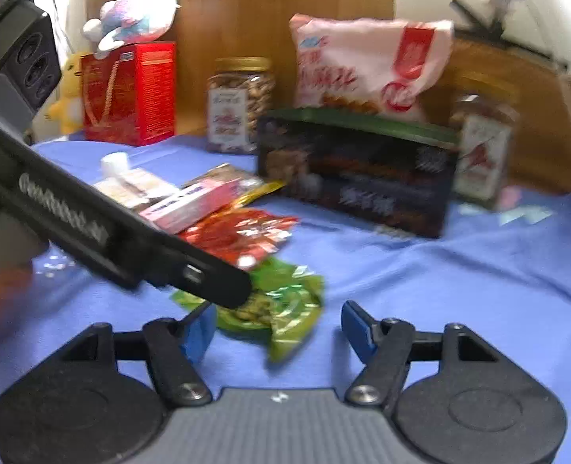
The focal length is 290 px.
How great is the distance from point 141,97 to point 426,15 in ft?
1.604

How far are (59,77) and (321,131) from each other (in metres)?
0.217

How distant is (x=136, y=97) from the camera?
427 millimetres

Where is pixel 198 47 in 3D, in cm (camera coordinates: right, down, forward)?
(-16.4, -35.7, 47.1)

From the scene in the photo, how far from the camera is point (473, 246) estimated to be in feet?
0.698

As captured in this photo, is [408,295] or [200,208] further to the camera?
[200,208]

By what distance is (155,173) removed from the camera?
347 millimetres

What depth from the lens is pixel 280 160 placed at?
29.1 centimetres

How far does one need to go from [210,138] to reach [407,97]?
11.85 inches

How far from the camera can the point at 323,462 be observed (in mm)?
38

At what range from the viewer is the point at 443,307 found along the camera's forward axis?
0.552 ft

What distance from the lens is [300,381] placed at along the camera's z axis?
128 millimetres

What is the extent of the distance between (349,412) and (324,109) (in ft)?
1.220

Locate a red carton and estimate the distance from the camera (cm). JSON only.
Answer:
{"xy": [129, 94], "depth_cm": 42.6}

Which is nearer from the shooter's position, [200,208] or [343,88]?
[200,208]

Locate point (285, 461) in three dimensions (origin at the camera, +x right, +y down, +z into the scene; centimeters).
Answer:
(0.0, 3.8, 3.9)

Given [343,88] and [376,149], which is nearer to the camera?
[376,149]

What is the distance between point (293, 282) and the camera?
0.161m
